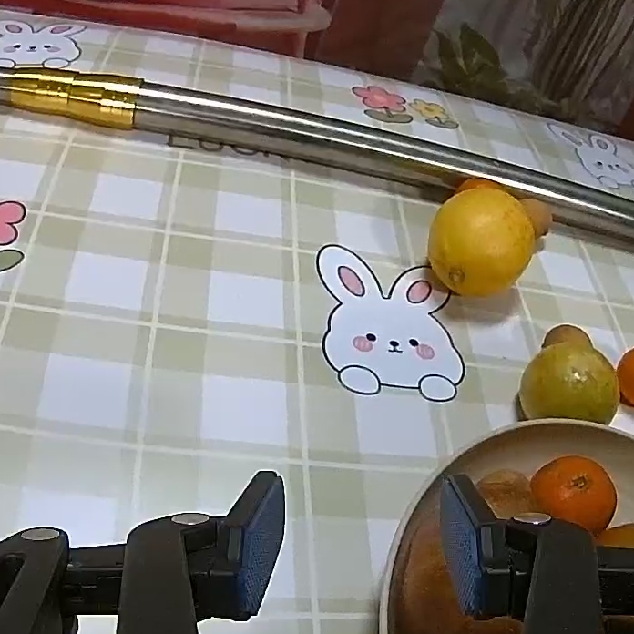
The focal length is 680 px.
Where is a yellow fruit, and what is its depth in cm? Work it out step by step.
Location: (479, 244)
Edge pixels: (434, 269), (526, 214)
Apparent size = √((526 − 434)² + (269 − 214)²) = 107 px
Real size ≈ 5.7 cm
Distance from the camera = focal length × real size ÷ apparent size = 680 × 5.7 ÷ 107 = 36.2 cm
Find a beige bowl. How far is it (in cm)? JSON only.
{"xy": [525, 445], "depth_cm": 28.0}
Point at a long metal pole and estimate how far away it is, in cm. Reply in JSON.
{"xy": [109, 100], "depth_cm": 35.7}
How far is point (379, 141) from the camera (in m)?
0.40
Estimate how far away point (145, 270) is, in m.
0.31
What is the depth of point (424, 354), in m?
0.33
